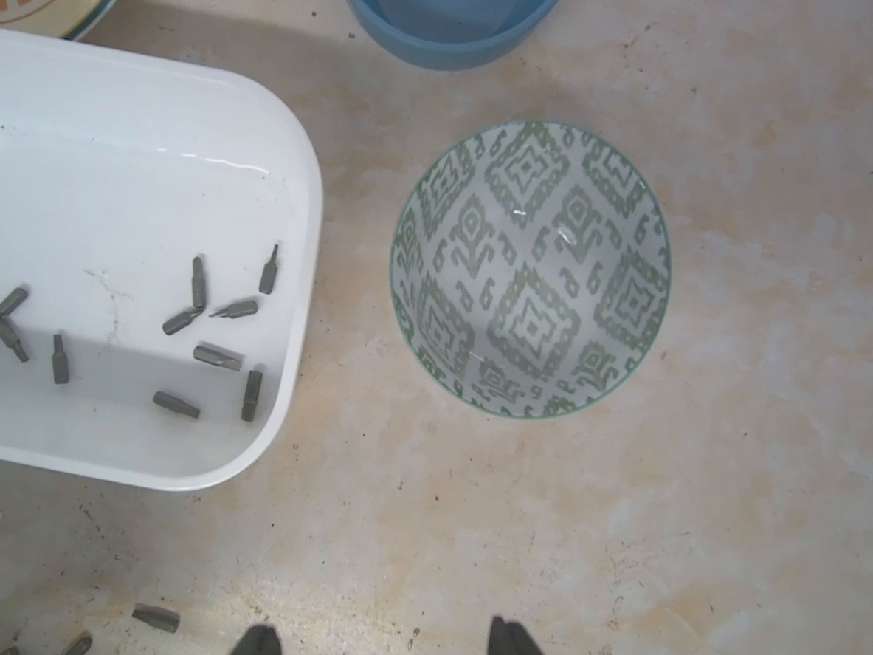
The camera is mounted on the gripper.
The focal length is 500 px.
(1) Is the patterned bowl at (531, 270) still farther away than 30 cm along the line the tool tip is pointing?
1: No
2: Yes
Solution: 1: No
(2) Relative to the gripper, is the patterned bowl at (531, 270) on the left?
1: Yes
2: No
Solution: 2: No
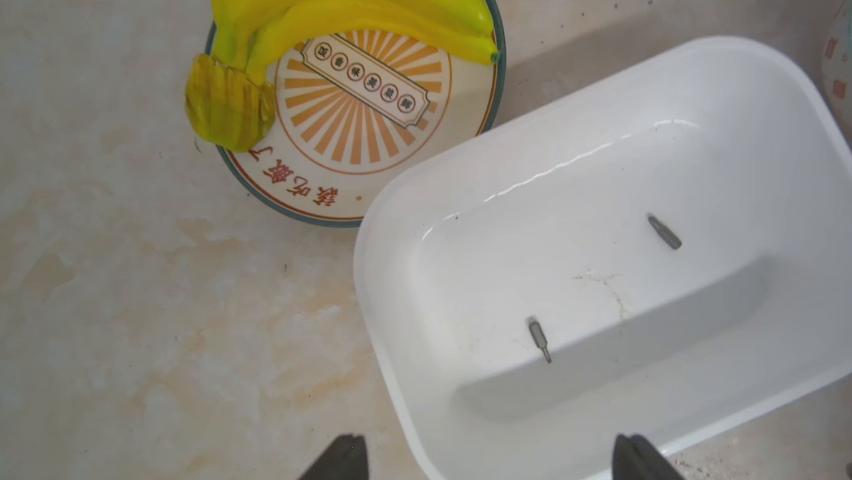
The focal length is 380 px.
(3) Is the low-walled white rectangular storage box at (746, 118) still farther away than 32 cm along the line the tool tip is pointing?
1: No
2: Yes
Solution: 1: No
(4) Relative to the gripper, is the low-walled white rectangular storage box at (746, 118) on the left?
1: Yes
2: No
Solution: 2: No
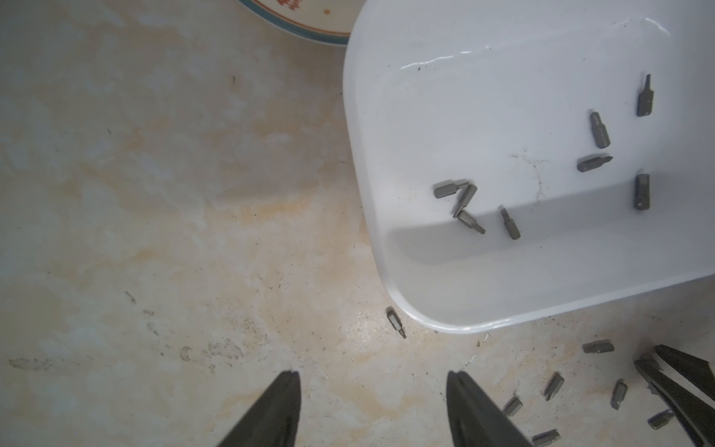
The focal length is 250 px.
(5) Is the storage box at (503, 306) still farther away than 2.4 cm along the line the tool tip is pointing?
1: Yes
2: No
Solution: 1: Yes
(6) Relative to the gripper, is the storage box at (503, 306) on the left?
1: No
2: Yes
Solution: 1: No
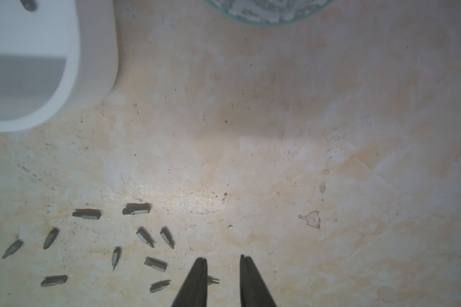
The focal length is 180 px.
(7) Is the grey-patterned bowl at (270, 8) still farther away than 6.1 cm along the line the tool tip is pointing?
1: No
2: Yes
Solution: 2: Yes
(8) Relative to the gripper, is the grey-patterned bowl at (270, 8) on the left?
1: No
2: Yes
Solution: 1: No
